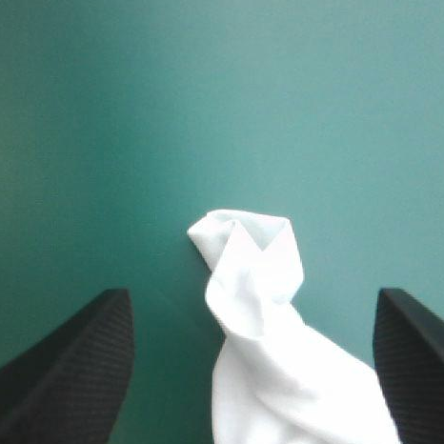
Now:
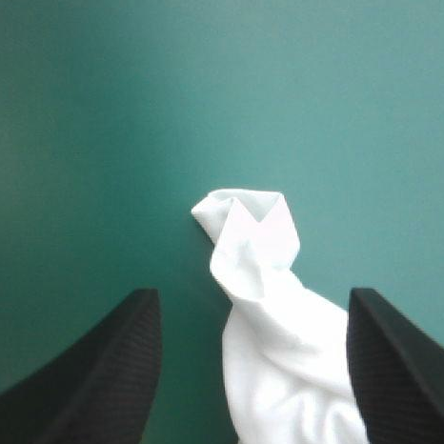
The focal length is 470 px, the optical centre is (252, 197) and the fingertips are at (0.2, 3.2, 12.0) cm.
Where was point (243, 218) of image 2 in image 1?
[245, 244]
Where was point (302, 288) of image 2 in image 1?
[303, 325]
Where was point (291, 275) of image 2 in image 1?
[291, 310]
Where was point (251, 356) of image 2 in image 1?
[243, 398]
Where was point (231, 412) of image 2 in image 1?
out of view
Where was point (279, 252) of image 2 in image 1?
[281, 285]
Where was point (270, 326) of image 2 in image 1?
[267, 367]
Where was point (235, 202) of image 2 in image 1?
[237, 225]
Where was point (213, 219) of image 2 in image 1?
[212, 243]
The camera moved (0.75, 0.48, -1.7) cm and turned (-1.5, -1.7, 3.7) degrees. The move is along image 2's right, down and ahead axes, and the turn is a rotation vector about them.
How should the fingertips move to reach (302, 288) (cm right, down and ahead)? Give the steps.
In image 1: (303, 325)
Lens distortion: small
Corrected for the turn = (303, 325) rotated by (1.5, 1.7, -3.7) degrees = (325, 308)
Disparity in x = 325 - 302 = 23 px
Pixels from centre = 325 - 252 = 73 px
Depth = (focal length × move right - pixels from centre × move ahead) / disparity = (470 × 0.75 - 73 × (-1.7)) / 23 = (352.5 - (-124.1)) / 23 = 476.6 / 23 = 20.7 cm
Right of the camera = (x - centre x) × depth / focal length = (302 - 252) × 20.7 / 470 = 2.2 cm
Down from the camera = (y - centre y) × depth / focal length = (288 - 197) × 20.7 / 470 = 4.0 cm
From the fingertips = (right, down, depth) - fingertips = (2.2, 4.0, 20.7) - (0.2, 3.2, 12.0) = (2.0, 0.8, 8.7) cm
Is that point where the fingertips would close? no
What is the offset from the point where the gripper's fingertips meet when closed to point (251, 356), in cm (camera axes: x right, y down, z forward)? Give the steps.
In image 1: (243, 398)
Lens distortion: small
Corrected for the turn = (243, 398) rotated by (1.5, 1.7, -3.7) degrees = (269, 383)
Disparity in y = 383 - 356 = 27 px
Pixels from centre = 383 - 197 = 186 px
Depth = (focal length × move down - pixels from centre × move ahead) / disparity = (470 × 0.48 - 186 × (-1.7)) / 27 = (225.6 - (-316.2)) / 27 = 541.8 / 27 = 20.1 cm
Right of the camera = (x - centre x) × depth / focal length = (251 - 252) × 20.1 / 470 = 0.0 cm
Down from the camera = (y - centre y) × depth / focal length = (356 - 197) × 20.1 / 470 = 6.8 cm
From the fingertips = (right, down, depth) - fingertips = (0.0, 6.8, 20.1) - (0.2, 3.2, 12.0) = (-0.2, 3.6, 8.1) cm
Is that point where the fingertips would close? no
